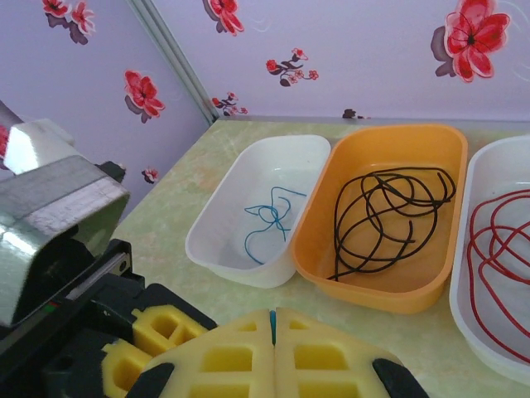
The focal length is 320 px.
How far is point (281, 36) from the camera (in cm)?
57.6
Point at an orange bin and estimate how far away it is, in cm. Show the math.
Position in the image: (391, 283)
Opposite edges: (311, 197), (457, 226)
Size in the image = sqrt((457 - 311)^2 + (226 - 197)^2) = 149 px
True size ≈ 16.4 cm
Depth = focal length * true size / size in the image = 320 * 16.4 / 149 = 35.2 cm
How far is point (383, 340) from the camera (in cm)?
32.4
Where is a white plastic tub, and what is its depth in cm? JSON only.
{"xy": [290, 162], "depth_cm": 54.9}
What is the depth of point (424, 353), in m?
0.302
